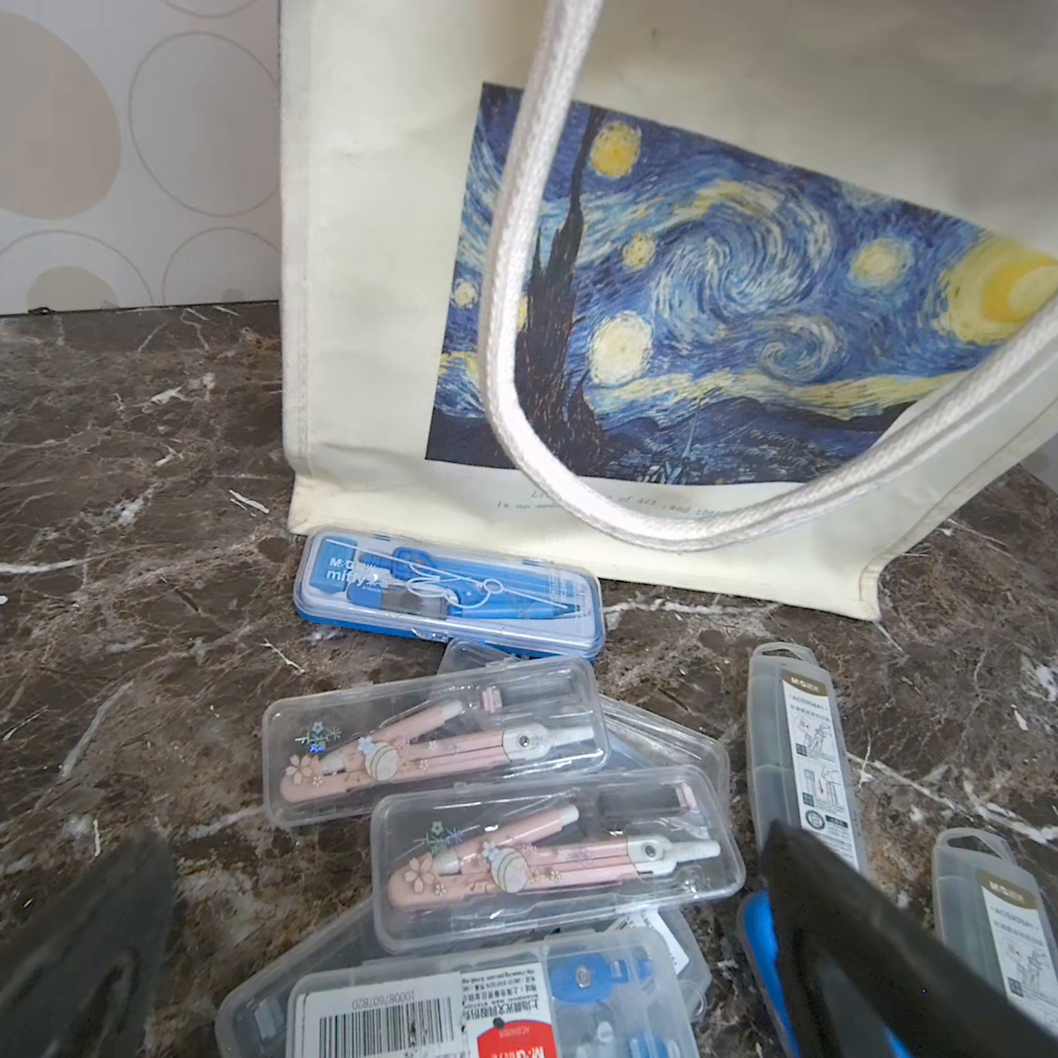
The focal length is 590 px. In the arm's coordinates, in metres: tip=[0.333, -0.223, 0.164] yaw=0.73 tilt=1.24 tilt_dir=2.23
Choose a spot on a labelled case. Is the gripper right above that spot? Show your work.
Labelled case: pixel (358, 743)
Where the gripper would land: (389, 987)
Error right in the picture ≈ -0.018 m
Error up in the picture ≈ 0.075 m
Picture right, in the arm's axes = (cos(yaw), sin(yaw)) = (cos(0.73), sin(0.73)) = (0.745, 0.667)
Picture up, in the arm's axes = (-sin(yaw), cos(yaw)) = (-0.667, 0.745)
Move = error right · picture right + error up · picture up = -0.018 · (0.745, 0.667) + 0.075 · (-0.667, 0.745) = (-0.063, 0.044) m
Goal = tip + move = (0.333, -0.223) + (-0.063, 0.044) = (0.270, -0.179) m
Length of the move = √((-0.063)² + 0.044²) = 0.077 m
Lined up (within 0.02 m)? 0.077 ≥ 0.02, so no
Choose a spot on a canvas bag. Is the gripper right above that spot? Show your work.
Canvas bag: pixel (828, 185)
Where the gripper would land: (389, 987)
Error right in the picture ≈ 0.116 m
Error up in the picture ≈ 0.193 m
Picture right, in the arm's axes = (cos(yaw), sin(yaw)) = (cos(0.73), sin(0.73)) = (0.745, 0.667)
Picture up, in the arm's axes = (-sin(yaw), cos(yaw)) = (-0.667, 0.745)
Move = error right · picture right + error up · picture up = 0.116 · (0.745, 0.667) + 0.193 · (-0.667, 0.745) = (-0.042, 0.221) m
Goal = tip + move = (0.333, -0.223) + (-0.042, 0.221) = (0.291, -0.002) m
Length of the move = √((-0.042)² + 0.221²) = 0.225 m
Lined up (within 0.02 m)? 0.225 ≥ 0.02, so no
